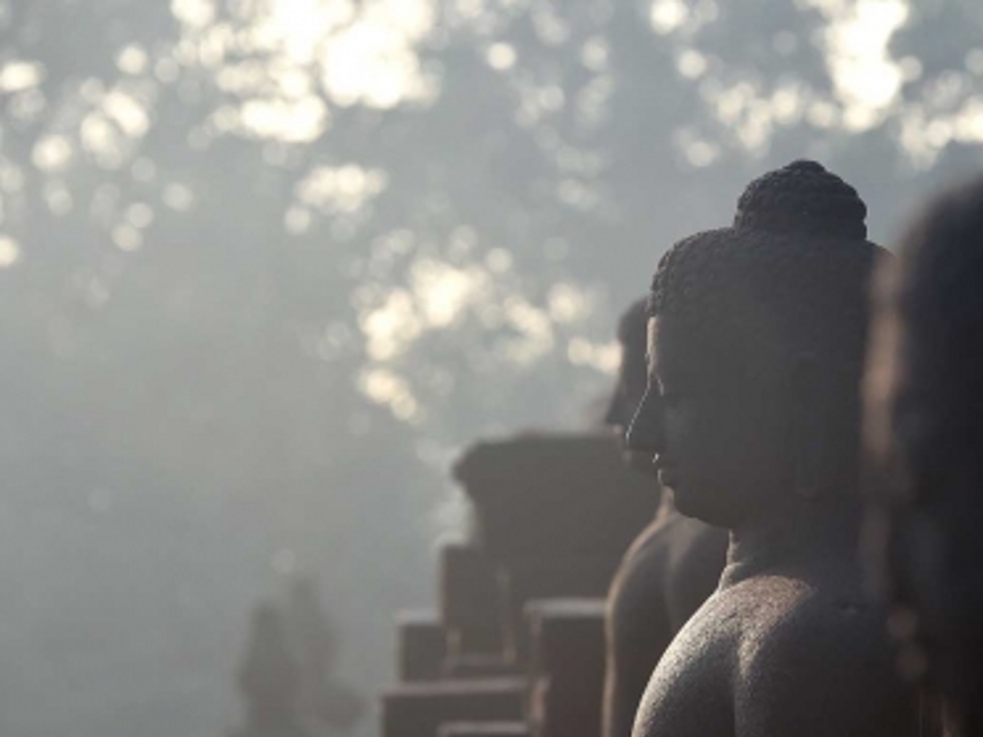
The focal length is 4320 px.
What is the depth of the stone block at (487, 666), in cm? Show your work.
Edges: (442, 672), (522, 668)
Physical span ≈ 32.8 cm
Apparent span = sqrt((522 - 442)^2 + (672 - 668)^2) = 80 px
Distance = focal length * physical span / apparent span = 4320 * 32.8 / 80 = 1771.2 cm
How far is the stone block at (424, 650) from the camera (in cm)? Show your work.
Edges: (421, 610), (421, 680)
Physical span ≈ 32.8 cm
Apparent span = 680 - 610 = 70 px
Distance = focal length * physical span / apparent span = 4320 * 32.8 / 70 = 2024.2 cm
